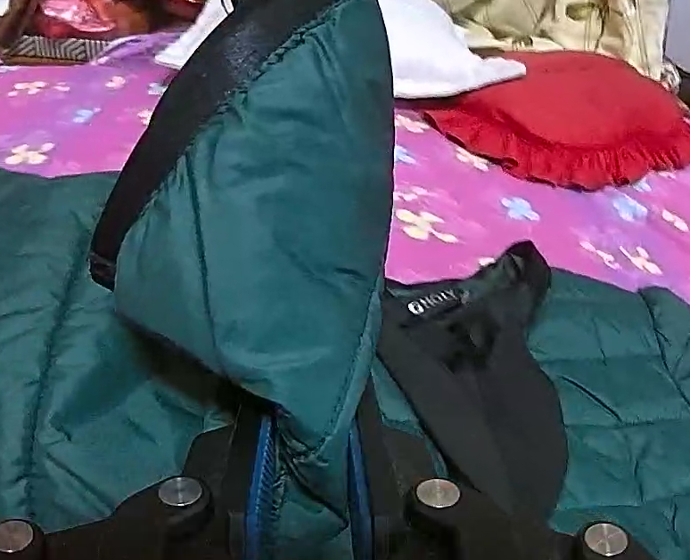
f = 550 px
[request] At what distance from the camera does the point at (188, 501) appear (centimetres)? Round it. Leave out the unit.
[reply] 7
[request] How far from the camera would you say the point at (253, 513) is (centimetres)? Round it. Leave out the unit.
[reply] 8
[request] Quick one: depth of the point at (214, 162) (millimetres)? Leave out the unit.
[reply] 93
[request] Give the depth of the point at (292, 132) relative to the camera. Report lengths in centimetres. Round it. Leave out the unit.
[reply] 10
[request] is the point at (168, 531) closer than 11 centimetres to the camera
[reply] yes
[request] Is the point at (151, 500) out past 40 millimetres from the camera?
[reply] yes
